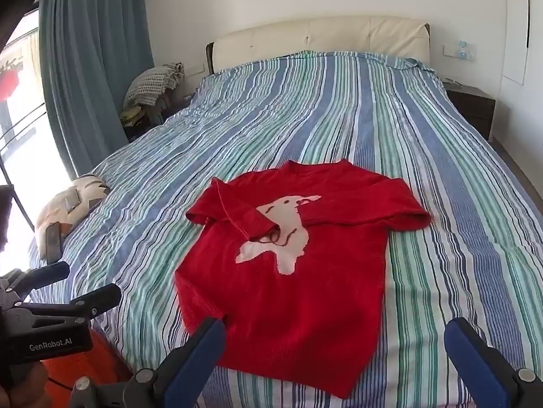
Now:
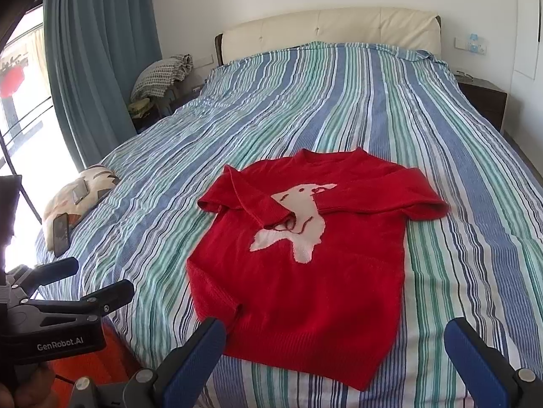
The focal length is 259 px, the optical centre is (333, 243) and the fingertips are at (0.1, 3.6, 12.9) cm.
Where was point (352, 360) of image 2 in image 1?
[335, 370]
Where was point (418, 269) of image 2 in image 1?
[399, 280]
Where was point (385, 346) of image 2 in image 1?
[366, 356]
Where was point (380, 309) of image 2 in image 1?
[361, 319]
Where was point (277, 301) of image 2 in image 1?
[262, 312]
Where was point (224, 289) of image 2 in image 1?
[210, 300]
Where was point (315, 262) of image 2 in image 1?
[299, 273]
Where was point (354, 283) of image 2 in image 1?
[335, 294]
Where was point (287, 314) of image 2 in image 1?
[271, 324]
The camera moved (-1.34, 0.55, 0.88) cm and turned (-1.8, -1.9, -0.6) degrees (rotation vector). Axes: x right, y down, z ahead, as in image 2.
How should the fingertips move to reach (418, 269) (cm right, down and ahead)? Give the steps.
In image 1: (399, 280)
Lens distortion: too large to triangulate
Depth by eye ≈ 35.5 cm
Right of the camera ≈ 12.1 cm
Down from the camera ≈ 3.7 cm
Offset = (right, down, depth) - fingertips = (12.1, 3.7, 35.5) - (0.1, 3.6, 12.9) = (12.0, 0.1, 22.6) cm
Between the fingers? no
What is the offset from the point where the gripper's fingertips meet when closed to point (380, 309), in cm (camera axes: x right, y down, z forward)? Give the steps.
In image 1: (361, 319)
Lens distortion: too large to triangulate
Depth by eye ≈ 30.9 cm
Right of the camera ≈ 5.8 cm
Down from the camera ≈ 8.2 cm
Offset = (right, down, depth) - fingertips = (5.8, 8.2, 30.9) - (0.1, 3.6, 12.9) = (5.7, 4.6, 18.0) cm
Between the fingers? no
